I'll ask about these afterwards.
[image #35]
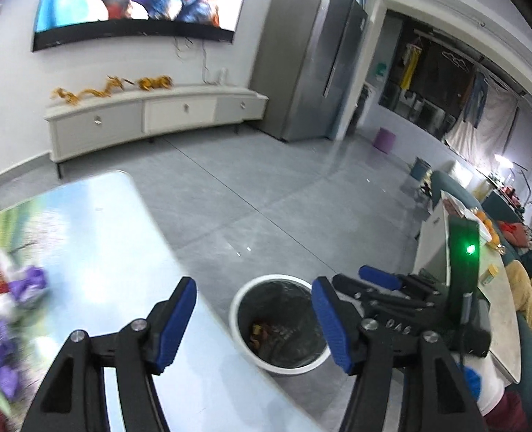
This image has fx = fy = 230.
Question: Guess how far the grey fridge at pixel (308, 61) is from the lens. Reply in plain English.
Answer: Its depth is about 155.8 cm.

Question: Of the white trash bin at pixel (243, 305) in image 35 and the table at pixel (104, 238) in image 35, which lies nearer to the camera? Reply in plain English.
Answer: The table is closer to the camera.

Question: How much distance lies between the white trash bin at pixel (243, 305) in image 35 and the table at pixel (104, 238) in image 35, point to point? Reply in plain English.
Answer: Around 33.5 cm, point to point.

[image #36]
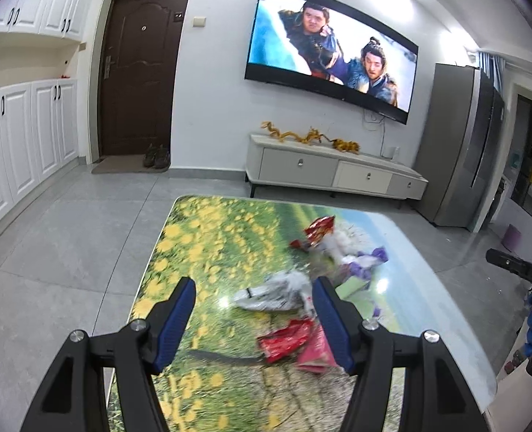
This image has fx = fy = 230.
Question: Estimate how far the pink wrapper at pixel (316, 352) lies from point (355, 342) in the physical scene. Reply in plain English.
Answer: 16.3 cm

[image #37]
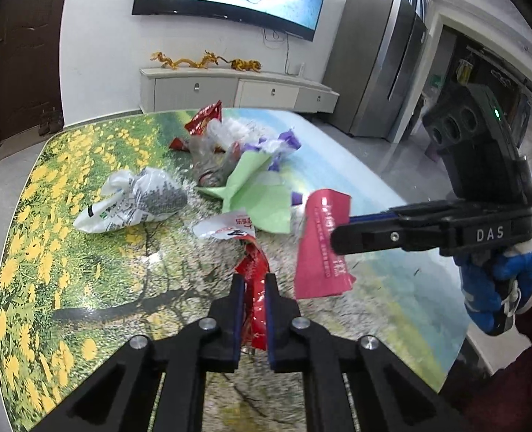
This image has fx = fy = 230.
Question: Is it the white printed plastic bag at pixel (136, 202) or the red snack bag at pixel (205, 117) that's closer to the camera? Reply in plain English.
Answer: The white printed plastic bag is the nearer one.

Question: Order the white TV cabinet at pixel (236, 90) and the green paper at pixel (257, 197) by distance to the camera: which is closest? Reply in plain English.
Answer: The green paper is in front.

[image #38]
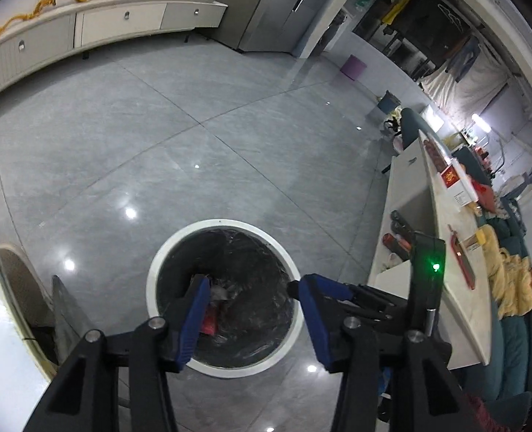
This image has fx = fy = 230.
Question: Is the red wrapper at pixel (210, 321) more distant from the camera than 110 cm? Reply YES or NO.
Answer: NO

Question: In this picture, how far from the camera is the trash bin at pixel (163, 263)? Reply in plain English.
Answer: 28.7 cm from the camera.

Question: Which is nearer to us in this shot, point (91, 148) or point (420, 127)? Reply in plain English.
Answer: Looks like point (91, 148).

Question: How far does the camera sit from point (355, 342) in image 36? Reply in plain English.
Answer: Somewhere near 6.8 cm.

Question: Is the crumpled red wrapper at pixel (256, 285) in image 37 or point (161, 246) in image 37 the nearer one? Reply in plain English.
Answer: That would be the crumpled red wrapper at pixel (256, 285) in image 37.

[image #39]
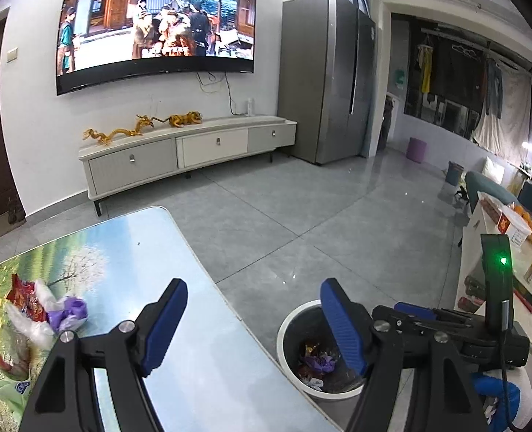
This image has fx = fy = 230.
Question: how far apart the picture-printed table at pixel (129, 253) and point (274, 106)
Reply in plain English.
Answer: Just about 218.1 cm.

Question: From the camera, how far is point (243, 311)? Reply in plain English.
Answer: The depth is 73.7 cm.

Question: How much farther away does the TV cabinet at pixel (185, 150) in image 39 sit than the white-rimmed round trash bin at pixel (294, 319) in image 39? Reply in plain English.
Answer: I'd say 94.3 cm.

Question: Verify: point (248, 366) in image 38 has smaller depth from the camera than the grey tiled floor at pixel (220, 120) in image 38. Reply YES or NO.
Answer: YES

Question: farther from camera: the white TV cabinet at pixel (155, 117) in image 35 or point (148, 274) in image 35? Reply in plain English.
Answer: The white TV cabinet at pixel (155, 117) in image 35 is more distant.

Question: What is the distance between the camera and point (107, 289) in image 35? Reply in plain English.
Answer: Estimated at 20.3 cm.

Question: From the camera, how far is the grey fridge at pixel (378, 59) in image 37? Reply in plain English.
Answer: Around 153.4 cm.

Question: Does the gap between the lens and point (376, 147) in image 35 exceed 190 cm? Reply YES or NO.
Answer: YES

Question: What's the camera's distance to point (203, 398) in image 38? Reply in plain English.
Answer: It's about 39.3 cm away.

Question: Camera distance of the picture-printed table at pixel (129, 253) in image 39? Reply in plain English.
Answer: The camera is 30.6 cm from the picture-printed table at pixel (129, 253) in image 39.

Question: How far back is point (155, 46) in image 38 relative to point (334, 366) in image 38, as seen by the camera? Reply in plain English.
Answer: 100.6 cm behind.

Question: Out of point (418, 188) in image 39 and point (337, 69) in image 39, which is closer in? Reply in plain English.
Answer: Point (337, 69) in image 39 is closer.

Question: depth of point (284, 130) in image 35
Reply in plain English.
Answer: Point (284, 130) in image 35 sits about 198.7 cm away.

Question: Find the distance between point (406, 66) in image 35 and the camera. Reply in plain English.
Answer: About 239.9 cm from the camera.

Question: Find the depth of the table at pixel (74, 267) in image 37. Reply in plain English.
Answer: That's 13.6 cm.

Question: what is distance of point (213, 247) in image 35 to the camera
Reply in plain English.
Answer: I'd estimate 89.0 cm.

